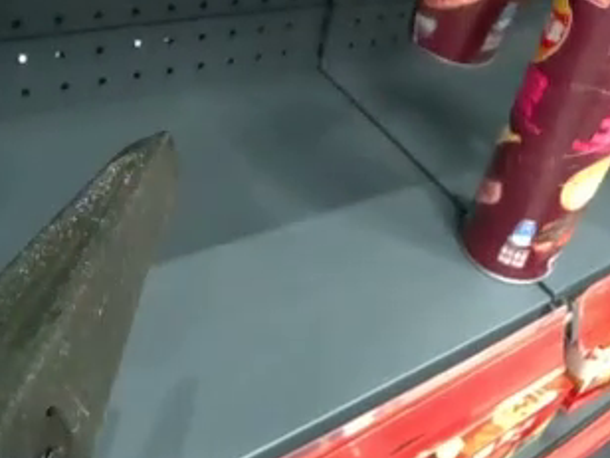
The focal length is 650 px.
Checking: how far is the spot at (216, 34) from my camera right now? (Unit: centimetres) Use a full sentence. The estimated depth of the spot at (216, 34) from the camera is 49 centimetres.
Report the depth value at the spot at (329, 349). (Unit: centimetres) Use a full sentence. Along the camera's viewing axis, the spot at (329, 349) is 35 centimetres out.
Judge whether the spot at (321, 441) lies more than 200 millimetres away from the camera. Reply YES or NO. YES
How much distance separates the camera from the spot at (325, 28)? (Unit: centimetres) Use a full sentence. From where the picture was taken, the spot at (325, 28) is about 54 centimetres away.
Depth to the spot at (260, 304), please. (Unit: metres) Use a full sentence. The spot at (260, 304) sits 0.36 metres from the camera.
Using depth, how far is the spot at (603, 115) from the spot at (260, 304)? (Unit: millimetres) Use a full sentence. distance from the spot at (603, 115) to the spot at (260, 304) is roughly 205 millimetres
